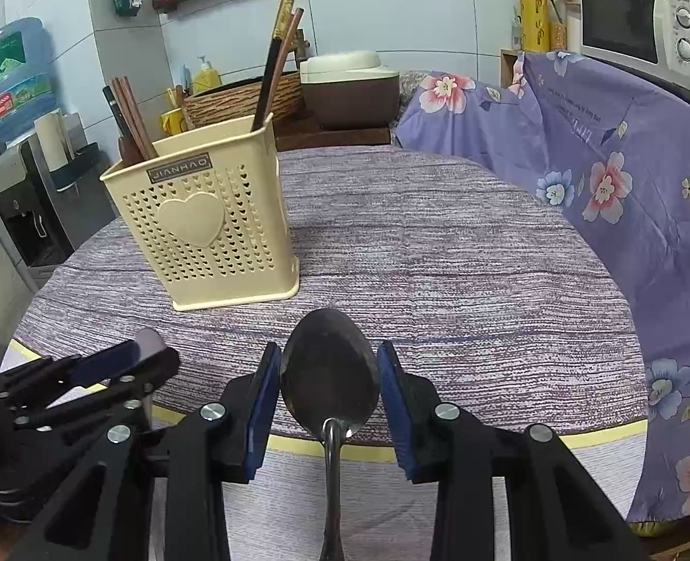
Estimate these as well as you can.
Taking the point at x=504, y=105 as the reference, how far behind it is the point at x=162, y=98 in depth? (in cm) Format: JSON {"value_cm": 29.5}
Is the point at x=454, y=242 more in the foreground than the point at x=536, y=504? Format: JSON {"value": false}
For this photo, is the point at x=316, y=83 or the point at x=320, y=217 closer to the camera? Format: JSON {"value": "point at x=320, y=217"}
